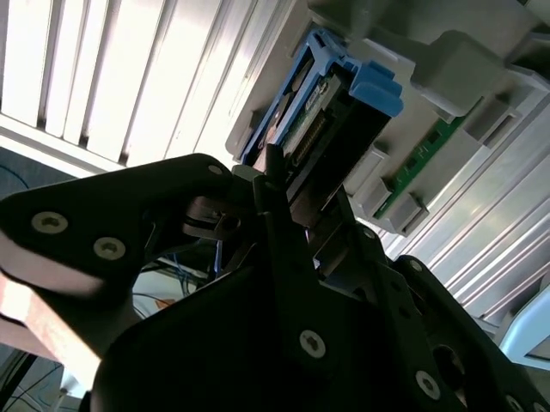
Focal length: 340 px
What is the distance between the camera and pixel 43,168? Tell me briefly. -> It's 1279 mm away.
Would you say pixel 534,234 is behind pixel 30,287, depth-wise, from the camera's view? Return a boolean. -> True
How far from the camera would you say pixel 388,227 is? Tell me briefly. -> The depth is 356 mm.
